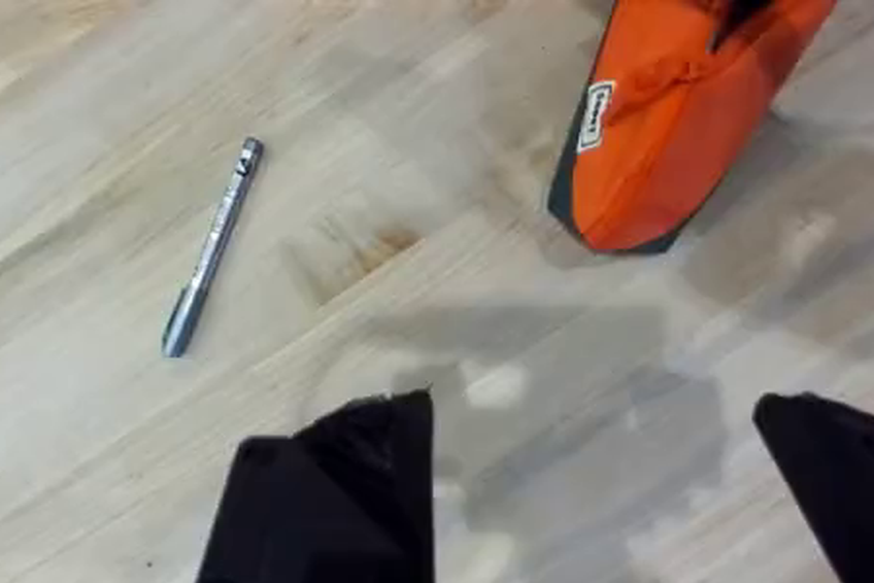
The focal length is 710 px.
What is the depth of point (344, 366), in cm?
43.4
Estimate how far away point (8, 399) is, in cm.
44.6
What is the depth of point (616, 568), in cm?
42.2
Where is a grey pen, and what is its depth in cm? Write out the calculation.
Position in the image: (214, 245)
Edge pixels: (169, 355), (256, 139)
Span in pixels = sqrt((256 - 169)**2 + (355 - 139)**2) = 233 px
Actual span ~ 14.3 cm
Depth = focal length * actual span / span in pixels = 710 * 14.3 / 233 = 43.6 cm
